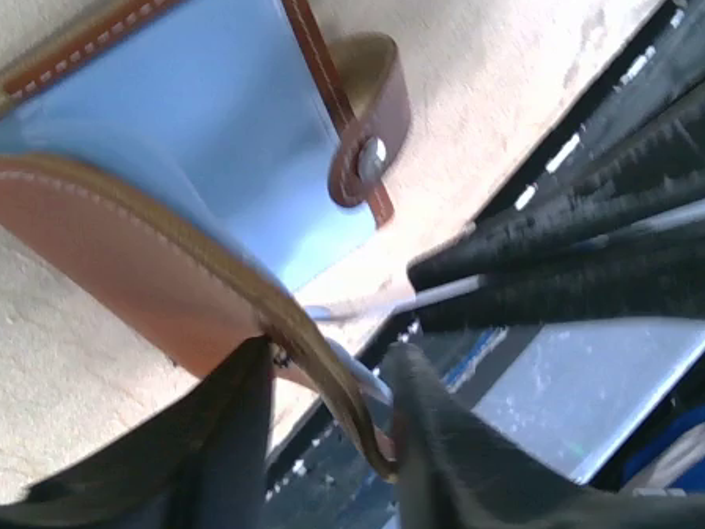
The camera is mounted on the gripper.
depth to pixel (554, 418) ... 0.49 metres.
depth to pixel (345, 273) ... 0.23 metres.
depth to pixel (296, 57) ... 0.15 metres.
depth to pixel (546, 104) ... 0.24 metres.
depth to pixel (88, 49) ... 0.12 metres.
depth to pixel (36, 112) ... 0.12 metres.
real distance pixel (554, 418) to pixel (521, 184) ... 0.27 metres.
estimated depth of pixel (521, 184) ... 0.27 metres.
